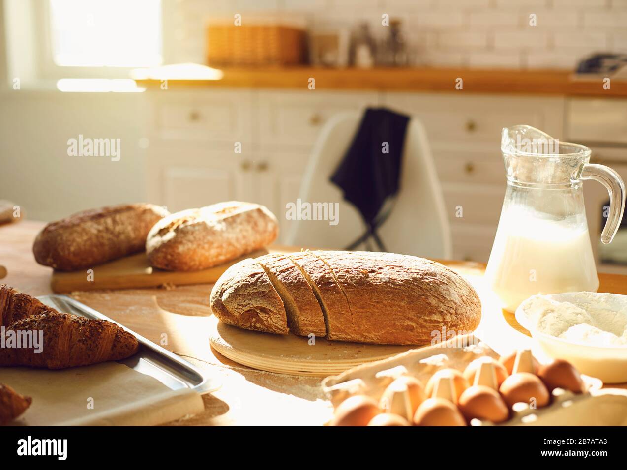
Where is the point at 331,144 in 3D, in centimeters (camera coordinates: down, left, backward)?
(-28, -5, -207)

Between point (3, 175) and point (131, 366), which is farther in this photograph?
point (3, 175)

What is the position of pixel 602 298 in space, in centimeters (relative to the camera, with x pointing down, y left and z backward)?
(9, -39, -91)

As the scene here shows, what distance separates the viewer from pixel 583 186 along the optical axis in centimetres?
249

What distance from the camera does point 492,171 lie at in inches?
106

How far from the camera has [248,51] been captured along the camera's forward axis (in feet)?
10.8

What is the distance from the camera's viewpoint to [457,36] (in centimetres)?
331

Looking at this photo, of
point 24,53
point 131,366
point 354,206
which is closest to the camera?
point 131,366

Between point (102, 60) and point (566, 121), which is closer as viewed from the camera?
point (566, 121)

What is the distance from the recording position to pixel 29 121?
4.64 m

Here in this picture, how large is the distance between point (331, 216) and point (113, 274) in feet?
2.75

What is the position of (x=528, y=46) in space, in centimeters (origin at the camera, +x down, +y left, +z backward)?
(-89, -102, -323)

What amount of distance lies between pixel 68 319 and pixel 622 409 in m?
0.65

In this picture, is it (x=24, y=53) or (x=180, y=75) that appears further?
(x=24, y=53)

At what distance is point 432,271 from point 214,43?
272cm

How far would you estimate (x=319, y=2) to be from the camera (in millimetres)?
3525

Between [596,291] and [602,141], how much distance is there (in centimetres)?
161

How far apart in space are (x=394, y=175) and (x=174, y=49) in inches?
92.0

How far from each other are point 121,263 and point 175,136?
6.31 feet

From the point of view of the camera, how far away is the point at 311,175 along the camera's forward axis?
6.64 feet

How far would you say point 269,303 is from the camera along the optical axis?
0.91m

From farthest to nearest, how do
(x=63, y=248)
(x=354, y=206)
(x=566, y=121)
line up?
(x=566, y=121), (x=354, y=206), (x=63, y=248)

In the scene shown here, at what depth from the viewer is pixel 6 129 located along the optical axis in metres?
4.72
